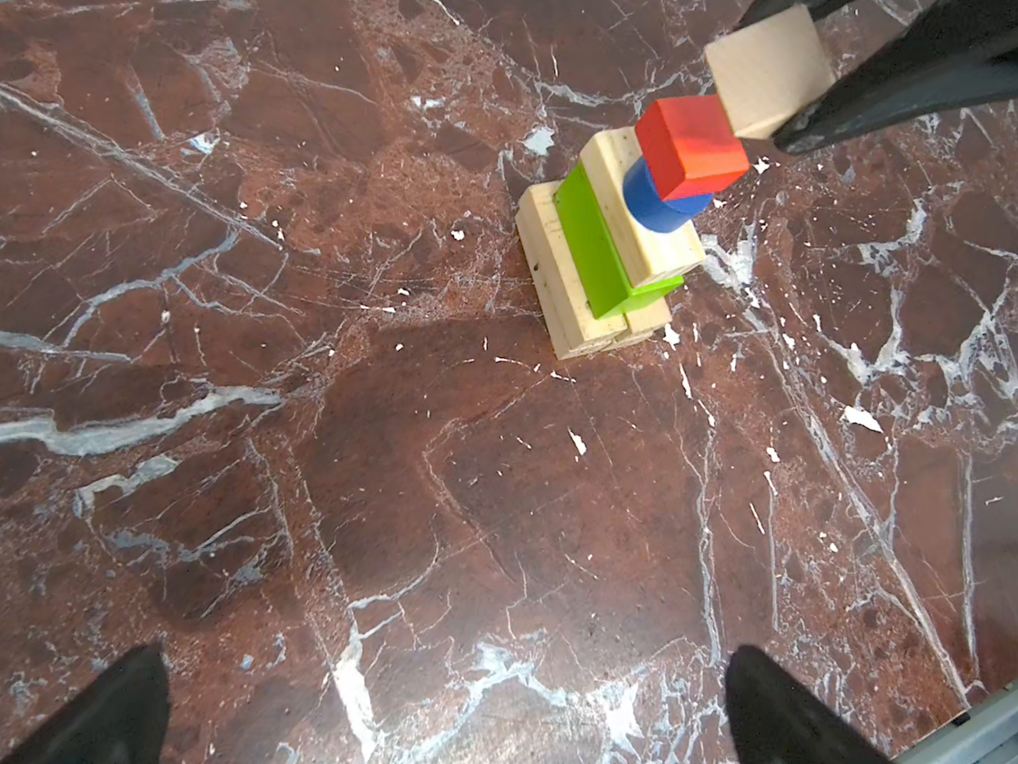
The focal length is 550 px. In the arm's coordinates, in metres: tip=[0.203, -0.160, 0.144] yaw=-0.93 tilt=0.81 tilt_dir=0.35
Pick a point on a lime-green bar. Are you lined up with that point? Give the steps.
Lime-green bar: at (596, 243)
Spot straight below the gripper: (344, 611)
Offset right in the image ≈ 0.095 m
Offset up in the image ≈ 0.139 m
Image right, in the arm's axes = (cos(yaw), sin(yaw)) = (cos(-0.93), sin(-0.93)) = (0.598, -0.802)
Image up, in the arm's axes = (-sin(yaw), cos(yaw)) = (0.802, 0.598)
Move = offset right × image right + offset up × image up = 0.095 × (0.598, -0.802) + 0.139 × (0.802, 0.598) = (0.168, 0.007) m
Target = tip + move = (0.203, -0.160) + (0.168, 0.007) = (0.371, -0.153) m
Distance to move = √(0.168² + 0.007²) = 0.168 m
Lined up (within 0.02 m)? 0.168 ≥ 0.02, so no
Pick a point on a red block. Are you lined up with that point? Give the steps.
Red block: at (689, 146)
Spot straight below the gripper: (344, 611)
Offset right in the image ≈ 0.099 m
Offset up in the image ≈ 0.146 m
Image right, in the arm's axes = (cos(yaw), sin(yaw)) = (cos(-0.93), sin(-0.93)) = (0.598, -0.802)
Image up, in the arm's axes = (-sin(yaw), cos(yaw)) = (0.802, 0.598)
Move = offset right × image right + offset up × image up = 0.099 × (0.598, -0.802) + 0.146 × (0.802, 0.598) = (0.176, 0.008) m
Target = tip + move = (0.203, -0.160) + (0.176, 0.008) = (0.379, -0.152) m
Distance to move = √(0.176² + 0.008²) = 0.176 m
Lined up (within 0.02 m)? 0.176 ≥ 0.02, so no
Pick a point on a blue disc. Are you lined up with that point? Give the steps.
Blue disc: at (660, 206)
Spot straight below the gripper: (344, 611)
Offset right in the image ≈ 0.100 m
Offset up in the image ≈ 0.135 m
Image right, in the arm's axes = (cos(yaw), sin(yaw)) = (cos(-0.93), sin(-0.93)) = (0.598, -0.802)
Image up, in the arm's axes = (-sin(yaw), cos(yaw)) = (0.802, 0.598)
Move = offset right × image right + offset up × image up = 0.100 × (0.598, -0.802) + 0.135 × (0.802, 0.598) = (0.168, 0.001) m
Target = tip + move = (0.203, -0.160) + (0.168, 0.001) = (0.371, -0.159) m
Distance to move = √(0.168² + 0.001²) = 0.168 m
Lined up (within 0.02 m)? 0.168 ≥ 0.02, so no
